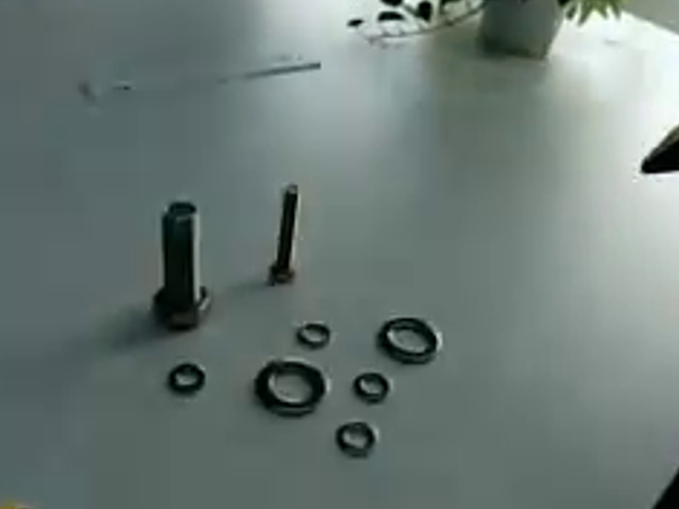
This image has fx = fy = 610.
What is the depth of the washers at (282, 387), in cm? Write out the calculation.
True size: about 3.5 cm
Edge pixels: (255, 387), (327, 387)
Size in the image = 327 - 255 = 72 px
Depth = focal length * true size / size in the image = 610 * 3.5 / 72 = 29.7 cm
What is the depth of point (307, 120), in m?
0.542
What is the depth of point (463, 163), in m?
0.520
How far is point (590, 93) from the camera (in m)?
0.768
